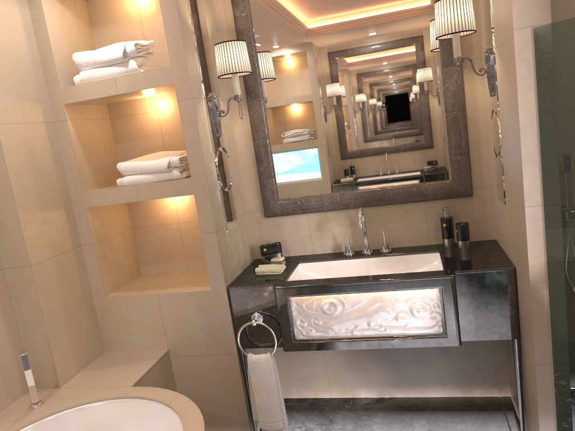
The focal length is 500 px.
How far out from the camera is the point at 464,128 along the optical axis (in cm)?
250

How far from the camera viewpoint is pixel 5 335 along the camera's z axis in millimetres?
2266

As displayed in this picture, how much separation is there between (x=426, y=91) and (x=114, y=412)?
2.12m

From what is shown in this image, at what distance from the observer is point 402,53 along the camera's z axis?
251 cm

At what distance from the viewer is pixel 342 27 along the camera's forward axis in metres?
2.55

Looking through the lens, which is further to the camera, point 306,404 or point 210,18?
point 306,404

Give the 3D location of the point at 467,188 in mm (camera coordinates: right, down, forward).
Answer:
(922, -140, 2552)

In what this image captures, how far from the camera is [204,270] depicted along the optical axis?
2887 millimetres

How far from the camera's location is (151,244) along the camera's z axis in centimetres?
294

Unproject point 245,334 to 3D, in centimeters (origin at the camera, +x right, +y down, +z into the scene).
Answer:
(-21, 60, 249)

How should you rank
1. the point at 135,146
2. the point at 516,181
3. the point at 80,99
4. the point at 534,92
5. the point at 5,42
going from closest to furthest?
1. the point at 534,92
2. the point at 516,181
3. the point at 5,42
4. the point at 80,99
5. the point at 135,146

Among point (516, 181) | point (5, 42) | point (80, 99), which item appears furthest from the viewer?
point (80, 99)

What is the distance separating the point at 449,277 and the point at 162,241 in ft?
5.33

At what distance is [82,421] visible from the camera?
7.11ft

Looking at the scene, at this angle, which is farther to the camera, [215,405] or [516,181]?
[215,405]

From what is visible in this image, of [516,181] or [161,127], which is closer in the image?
[516,181]

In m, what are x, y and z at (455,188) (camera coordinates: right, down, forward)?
(0.87, -0.14, 2.56)

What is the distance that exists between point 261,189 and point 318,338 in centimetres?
90

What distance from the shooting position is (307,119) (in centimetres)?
268

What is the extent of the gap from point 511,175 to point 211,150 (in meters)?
1.37

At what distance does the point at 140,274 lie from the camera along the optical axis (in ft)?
9.78

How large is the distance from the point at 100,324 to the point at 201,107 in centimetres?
129

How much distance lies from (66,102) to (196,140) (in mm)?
703
